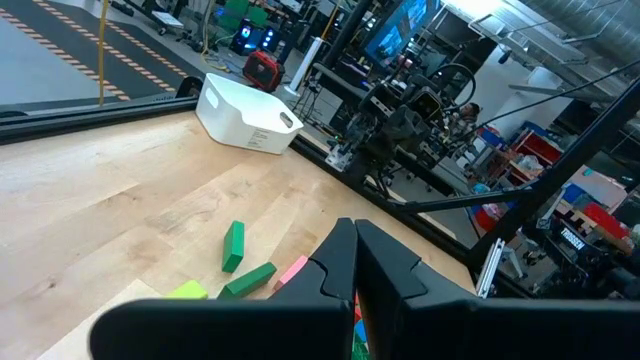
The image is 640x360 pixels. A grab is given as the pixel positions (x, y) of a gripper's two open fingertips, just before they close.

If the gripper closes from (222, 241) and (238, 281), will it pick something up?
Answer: No

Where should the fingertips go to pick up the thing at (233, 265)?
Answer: [[215, 245], [244, 253]]

